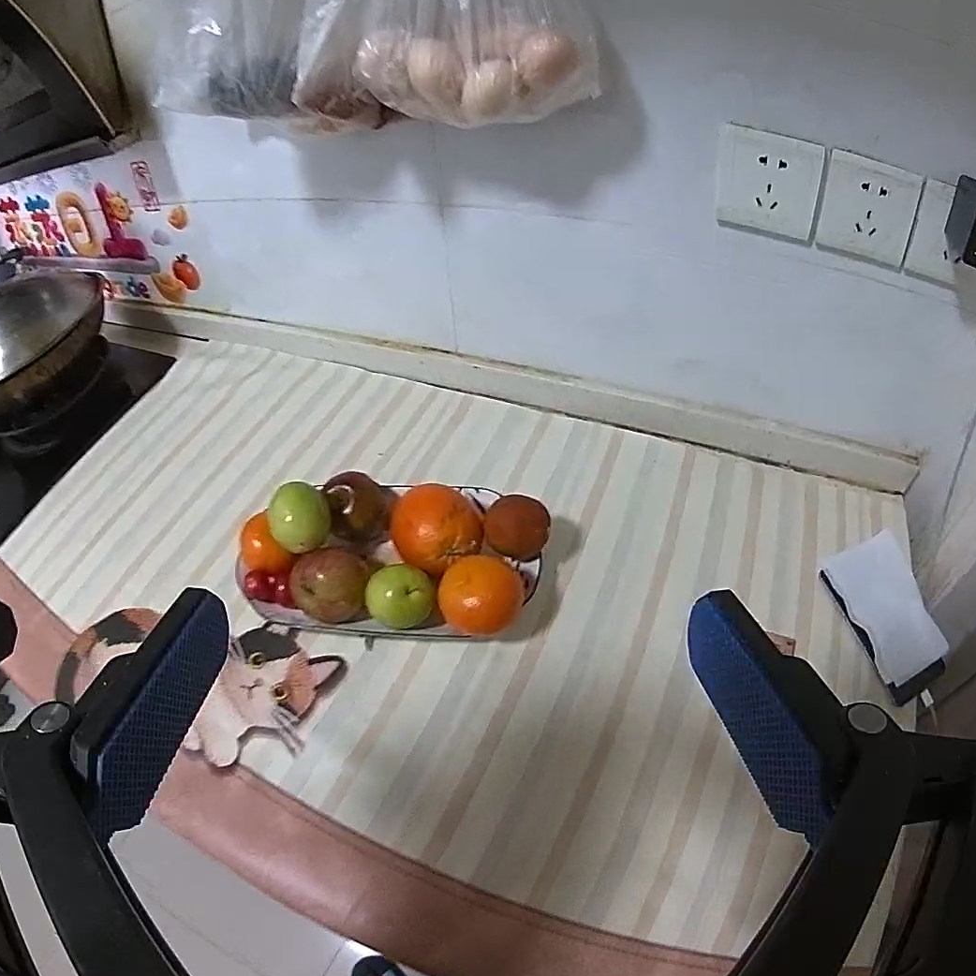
The real width of the orange at pixel (483, 587) is roughly 6cm.
The distance between the lens and the orange at pixel (483, 587) is 42cm.
The depth of the white cloth is 42cm.
